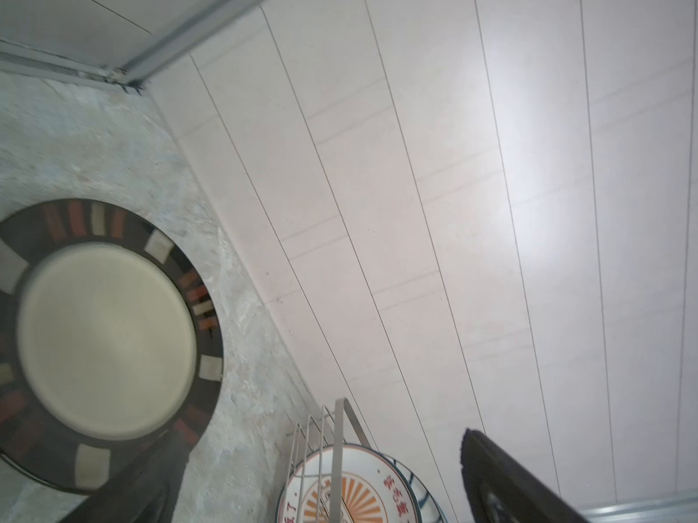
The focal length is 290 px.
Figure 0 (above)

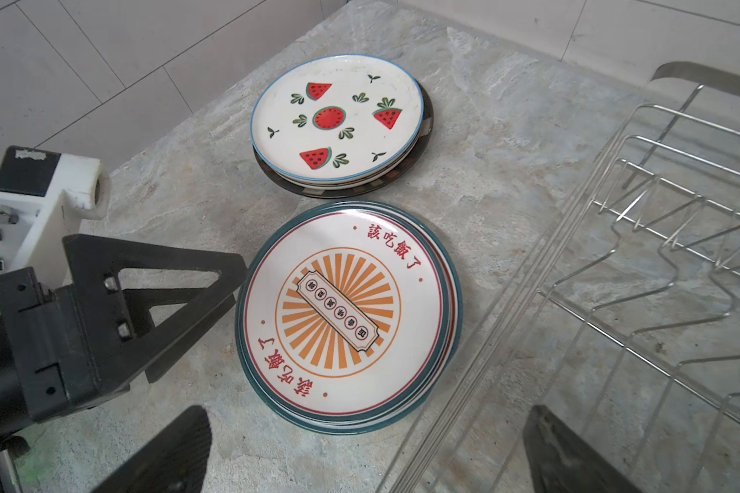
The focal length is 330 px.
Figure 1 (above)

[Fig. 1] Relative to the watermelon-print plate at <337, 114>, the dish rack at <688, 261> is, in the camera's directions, 0.326 metres to the right, 0.162 metres down and 0.108 metres back.
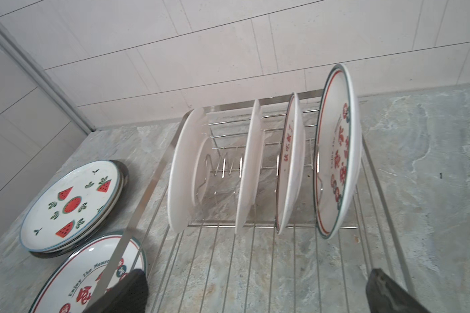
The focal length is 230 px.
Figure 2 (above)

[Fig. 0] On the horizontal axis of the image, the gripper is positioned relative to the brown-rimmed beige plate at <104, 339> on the right.
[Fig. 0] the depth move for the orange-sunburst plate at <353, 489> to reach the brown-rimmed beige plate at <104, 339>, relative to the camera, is closer
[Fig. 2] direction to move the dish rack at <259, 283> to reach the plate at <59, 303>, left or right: left
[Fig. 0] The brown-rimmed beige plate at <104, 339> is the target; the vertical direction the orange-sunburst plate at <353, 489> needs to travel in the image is up.
